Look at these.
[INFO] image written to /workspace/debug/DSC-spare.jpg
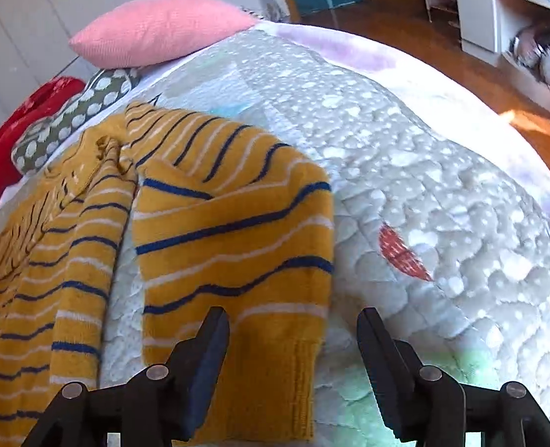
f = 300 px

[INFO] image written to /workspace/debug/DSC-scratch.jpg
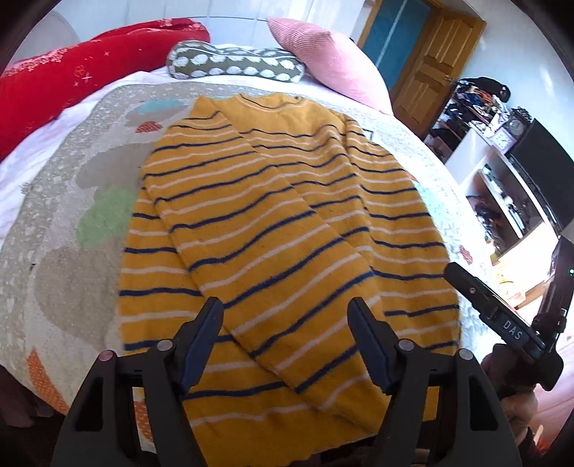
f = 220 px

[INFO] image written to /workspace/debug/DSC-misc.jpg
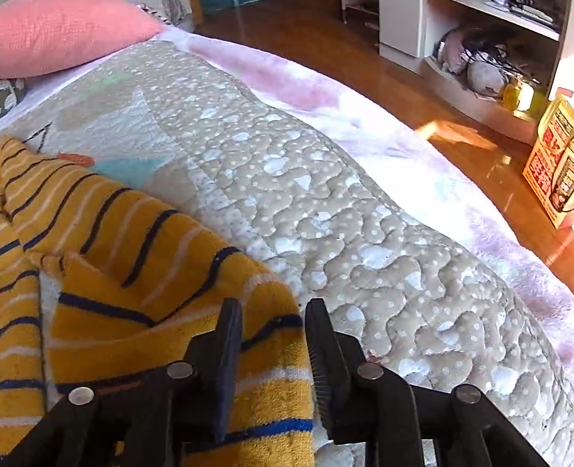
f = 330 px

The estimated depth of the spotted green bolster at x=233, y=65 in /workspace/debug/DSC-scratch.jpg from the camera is 46 centimetres.
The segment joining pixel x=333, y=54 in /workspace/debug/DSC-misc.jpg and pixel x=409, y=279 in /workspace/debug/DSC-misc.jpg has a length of 170 centimetres.
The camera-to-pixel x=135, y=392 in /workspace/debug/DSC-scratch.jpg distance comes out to 11 centimetres.
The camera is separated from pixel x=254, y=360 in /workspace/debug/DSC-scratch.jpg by 14 centimetres.
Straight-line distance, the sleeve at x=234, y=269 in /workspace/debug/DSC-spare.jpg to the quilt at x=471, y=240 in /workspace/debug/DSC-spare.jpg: 12 centimetres.
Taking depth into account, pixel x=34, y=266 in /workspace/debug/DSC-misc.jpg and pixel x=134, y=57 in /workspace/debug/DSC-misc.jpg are 41 centimetres apart.
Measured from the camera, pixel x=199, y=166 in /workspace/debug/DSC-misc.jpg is 23 centimetres away.
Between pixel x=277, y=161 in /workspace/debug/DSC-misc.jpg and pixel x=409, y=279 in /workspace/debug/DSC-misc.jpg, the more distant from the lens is pixel x=277, y=161 in /workspace/debug/DSC-misc.jpg.
